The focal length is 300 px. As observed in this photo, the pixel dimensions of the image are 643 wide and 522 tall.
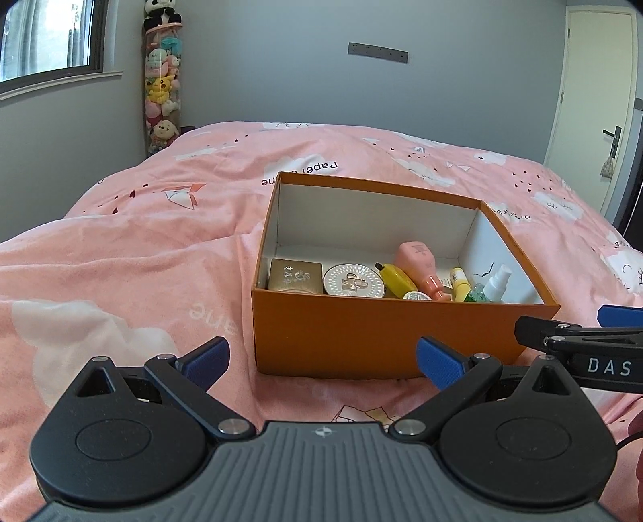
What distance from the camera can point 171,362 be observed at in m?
0.09

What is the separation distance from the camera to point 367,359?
0.26 metres

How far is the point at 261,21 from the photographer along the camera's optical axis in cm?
149.5

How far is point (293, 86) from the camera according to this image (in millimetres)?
1795

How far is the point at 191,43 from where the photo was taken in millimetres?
1520

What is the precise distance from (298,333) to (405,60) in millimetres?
2202

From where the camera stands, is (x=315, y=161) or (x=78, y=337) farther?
(x=315, y=161)

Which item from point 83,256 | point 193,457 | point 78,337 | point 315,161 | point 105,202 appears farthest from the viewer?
point 315,161

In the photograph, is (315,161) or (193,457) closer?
(193,457)

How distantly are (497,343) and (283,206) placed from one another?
12.19 inches

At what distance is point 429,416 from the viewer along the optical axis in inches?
2.52

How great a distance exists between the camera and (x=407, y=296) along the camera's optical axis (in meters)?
0.34

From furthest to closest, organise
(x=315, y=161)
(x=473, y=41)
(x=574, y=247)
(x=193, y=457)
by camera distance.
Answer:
(x=473, y=41), (x=315, y=161), (x=574, y=247), (x=193, y=457)

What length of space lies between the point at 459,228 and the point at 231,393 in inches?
15.18

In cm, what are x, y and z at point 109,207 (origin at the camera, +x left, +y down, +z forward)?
(36.6, -10.6, 41.2)

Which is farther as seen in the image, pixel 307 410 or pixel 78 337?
pixel 307 410

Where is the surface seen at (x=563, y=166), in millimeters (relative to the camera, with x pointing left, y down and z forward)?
(-2051, -880, 1832)

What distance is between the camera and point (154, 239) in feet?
1.06

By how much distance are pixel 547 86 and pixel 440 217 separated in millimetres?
2642

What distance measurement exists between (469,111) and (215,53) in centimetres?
192.3

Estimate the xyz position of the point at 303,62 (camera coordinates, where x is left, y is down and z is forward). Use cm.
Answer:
(13.6, -141.6, 170.1)

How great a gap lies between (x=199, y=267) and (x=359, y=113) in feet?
6.59

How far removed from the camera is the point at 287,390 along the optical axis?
262 millimetres
